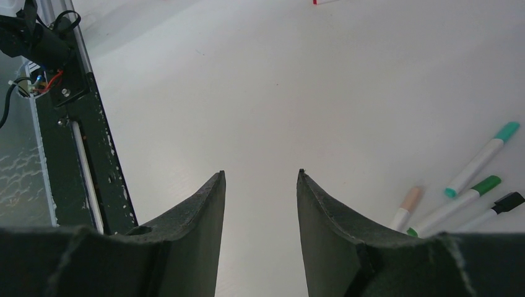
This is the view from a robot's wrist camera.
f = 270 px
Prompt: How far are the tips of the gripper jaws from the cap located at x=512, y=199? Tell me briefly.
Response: I estimate 12.5 in.

